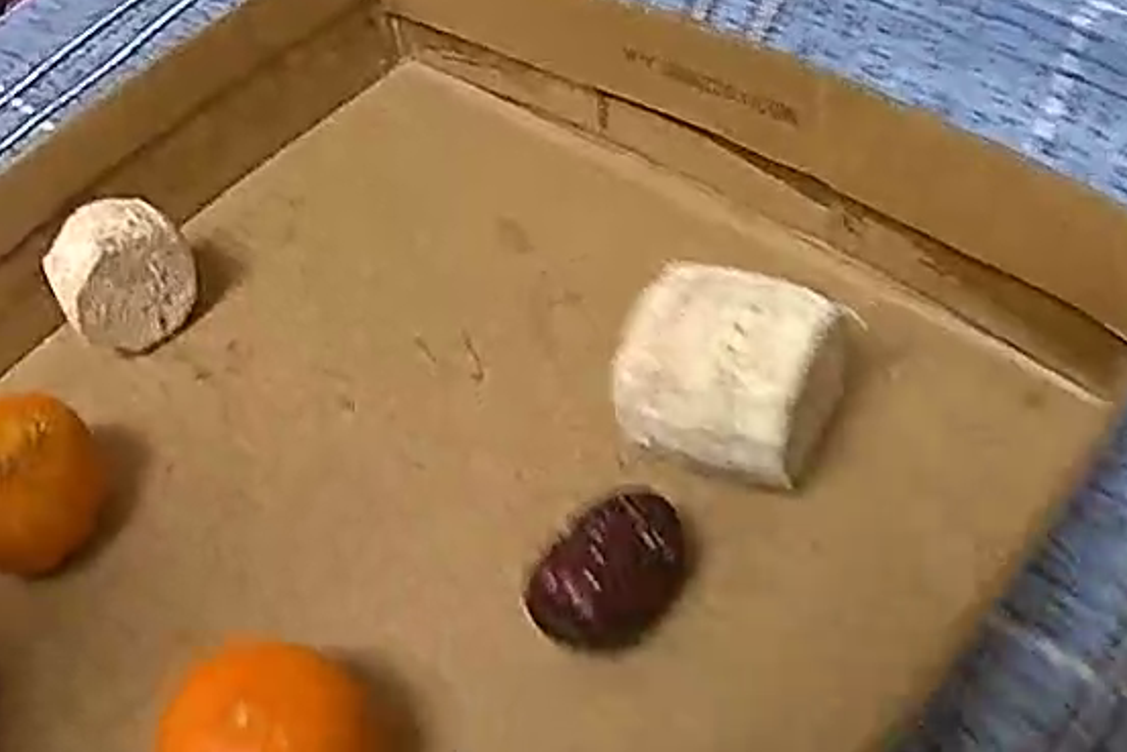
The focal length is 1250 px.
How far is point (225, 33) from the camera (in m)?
0.26
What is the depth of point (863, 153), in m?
0.22
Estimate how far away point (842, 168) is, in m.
0.22
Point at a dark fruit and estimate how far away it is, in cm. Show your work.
Pixel: (616, 569)
Opposite edges: (548, 637), (676, 509)
Span in the image = √((676 - 548)² + (637 - 509)²) = 181 px
True span ≈ 2.8 cm
Depth = focal length · true span / span in the image = 1250 · 2.8 / 181 = 19.3 cm
